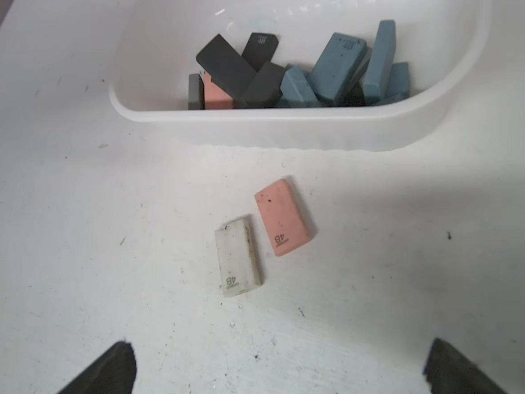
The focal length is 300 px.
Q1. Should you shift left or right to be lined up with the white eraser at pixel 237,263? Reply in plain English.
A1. Looks like left.

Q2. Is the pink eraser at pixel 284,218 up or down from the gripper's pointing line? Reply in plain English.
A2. In the tool frame, the vertical direction toward the pink eraser at pixel 284,218 is down.

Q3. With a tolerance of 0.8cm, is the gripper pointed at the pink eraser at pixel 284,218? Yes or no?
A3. no

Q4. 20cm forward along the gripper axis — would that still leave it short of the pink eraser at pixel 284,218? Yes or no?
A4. no

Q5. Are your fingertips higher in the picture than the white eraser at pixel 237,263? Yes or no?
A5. No.

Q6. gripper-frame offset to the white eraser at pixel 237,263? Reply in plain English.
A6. Move the gripper 2.9cm to the left, 4.7cm down and 9.7cm forward.

